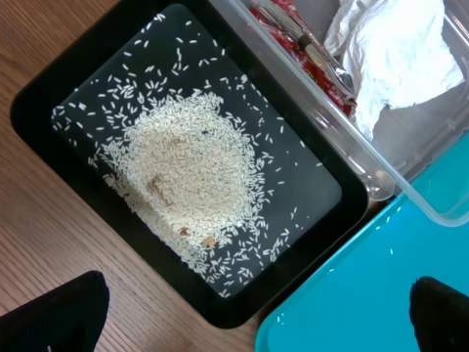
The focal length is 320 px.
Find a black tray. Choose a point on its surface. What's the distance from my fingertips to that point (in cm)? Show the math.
Where the fingertips would meet: at (257, 289), depth: about 9.5 cm
Black tray: at (69, 71), depth: about 27.1 cm
Ahead = object depth - fingertip depth = 27.1 - 9.5 = 17.6 cm
Right of the fingertips: about -16.4 cm
Down from the fingertips: about -12.4 cm
Straight-line distance = sqrt(ahead^2 + right^2 + down^2) = sqrt(17.6^2 + (-16.4)^2 + (-12.4)^2) = 27.1 cm
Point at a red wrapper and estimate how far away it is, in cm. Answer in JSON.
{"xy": [345, 104], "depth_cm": 27.5}
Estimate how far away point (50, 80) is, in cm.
26.4
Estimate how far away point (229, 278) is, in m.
0.32
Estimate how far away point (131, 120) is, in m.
0.30
